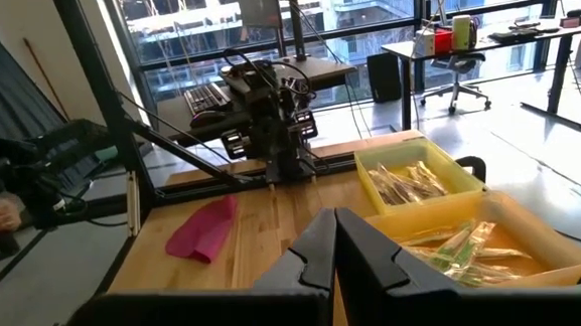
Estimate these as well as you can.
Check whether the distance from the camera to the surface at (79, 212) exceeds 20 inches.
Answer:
yes
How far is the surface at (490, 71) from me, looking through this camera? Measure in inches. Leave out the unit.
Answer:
152.9
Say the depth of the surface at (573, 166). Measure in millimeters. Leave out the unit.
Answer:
2076
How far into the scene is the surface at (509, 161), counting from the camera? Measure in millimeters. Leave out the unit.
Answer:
2280
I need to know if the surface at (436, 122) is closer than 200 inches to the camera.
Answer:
yes
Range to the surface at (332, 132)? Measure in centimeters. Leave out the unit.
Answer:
331.8
